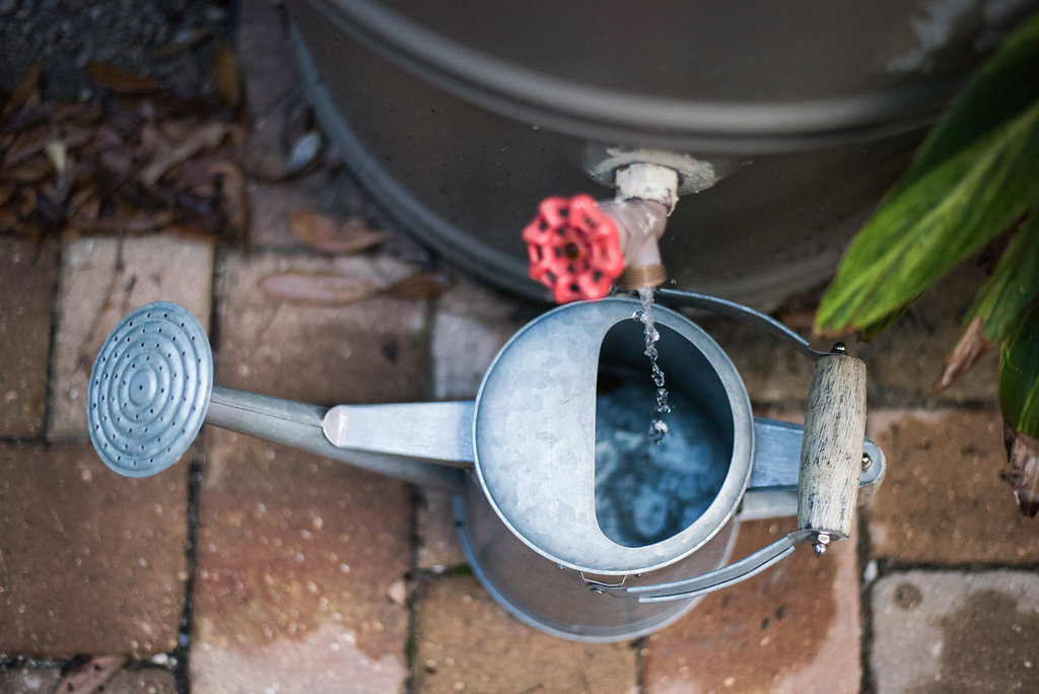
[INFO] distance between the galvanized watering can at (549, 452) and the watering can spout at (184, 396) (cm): 19.6
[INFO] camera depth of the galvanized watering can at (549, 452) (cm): 65.4
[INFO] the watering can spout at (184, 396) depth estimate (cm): 60.1
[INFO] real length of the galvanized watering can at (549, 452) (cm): 44.1
